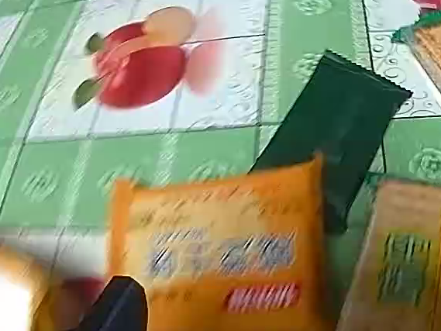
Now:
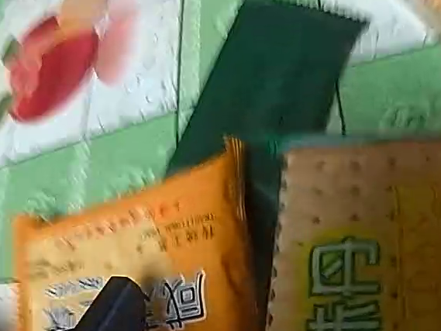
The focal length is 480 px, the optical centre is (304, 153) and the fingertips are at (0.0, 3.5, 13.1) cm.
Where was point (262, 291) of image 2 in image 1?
[330, 256]
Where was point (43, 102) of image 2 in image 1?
[129, 94]
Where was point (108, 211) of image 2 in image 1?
[213, 185]
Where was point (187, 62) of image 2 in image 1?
[267, 91]
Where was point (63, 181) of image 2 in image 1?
[147, 160]
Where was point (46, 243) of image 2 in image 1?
[150, 201]
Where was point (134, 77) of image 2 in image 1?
[220, 93]
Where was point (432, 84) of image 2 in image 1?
out of view
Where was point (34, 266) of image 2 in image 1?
[136, 218]
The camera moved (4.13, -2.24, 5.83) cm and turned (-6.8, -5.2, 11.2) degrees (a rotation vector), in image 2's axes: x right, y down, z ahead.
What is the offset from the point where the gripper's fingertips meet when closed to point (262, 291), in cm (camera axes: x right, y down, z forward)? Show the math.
In image 1: (330, 256)
Lens distortion: small
Without the rotation = (330, 256) rotated by (6.8, 5.2, -11.2) degrees = (387, 188)
Disparity in x = 387 - 262 = 125 px
Pixels from centre = 387 - 304 = 83 px
Depth = (focal length × move right - pixels from centre × move ahead) / disparity = (480 × 4.13 - 83 × 5.83) / 125 = (1982.4 - 483.89) / 125 = 1498.51 / 125 = 12.0 cm
Right of the camera ≈ -1.1 cm
Down from the camera ≈ 3.6 cm
Offset = (right, down, depth) - fingertips = (-1.1, 3.6, 12.0) - (0.0, 3.5, 13.1) = (-1.1, 0.1, -1.1) cm
Would closing now pinch that exact spot? yes
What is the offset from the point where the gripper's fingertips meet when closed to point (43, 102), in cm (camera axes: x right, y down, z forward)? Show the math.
In image 1: (129, 94)
Lens distortion: too large to triangulate
Estimated depth ≈ 20.1 cm
Right of the camera ≈ -12.3 cm
Down from the camera ≈ -2.4 cm
Offset = (right, down, depth) - fingertips = (-12.3, -2.4, 20.1) - (0.0, 3.5, 13.1) = (-12.3, -5.9, 7.0) cm
Would closing now pinch that exact spot? no
